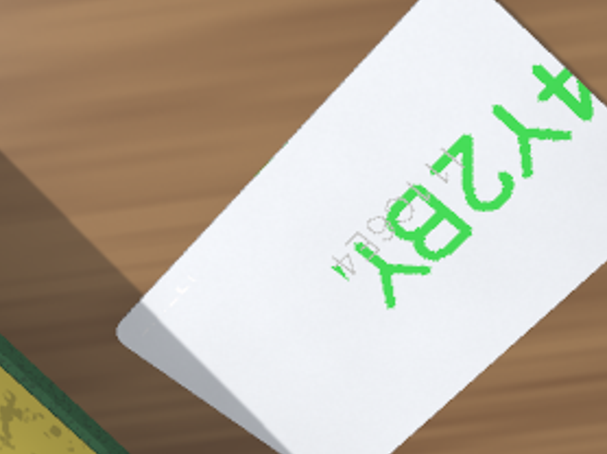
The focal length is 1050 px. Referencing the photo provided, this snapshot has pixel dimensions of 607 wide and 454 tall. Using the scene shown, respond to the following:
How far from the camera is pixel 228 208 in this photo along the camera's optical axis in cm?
17.4

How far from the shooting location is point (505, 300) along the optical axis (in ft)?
0.590

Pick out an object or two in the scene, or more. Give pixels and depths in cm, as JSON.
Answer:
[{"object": "card", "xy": [400, 239], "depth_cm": 17.5}]

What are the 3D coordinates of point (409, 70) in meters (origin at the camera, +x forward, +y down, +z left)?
(0.163, -0.024, -0.016)

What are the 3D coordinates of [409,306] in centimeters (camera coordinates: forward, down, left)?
(18.1, 1.4, -1.8)

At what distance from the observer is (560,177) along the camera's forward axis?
0.170 meters

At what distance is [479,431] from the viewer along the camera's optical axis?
0.193 metres

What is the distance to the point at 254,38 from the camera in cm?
16.3

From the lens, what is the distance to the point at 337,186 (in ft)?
0.564

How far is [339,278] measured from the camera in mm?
179

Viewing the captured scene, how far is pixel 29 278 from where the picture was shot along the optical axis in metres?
0.182
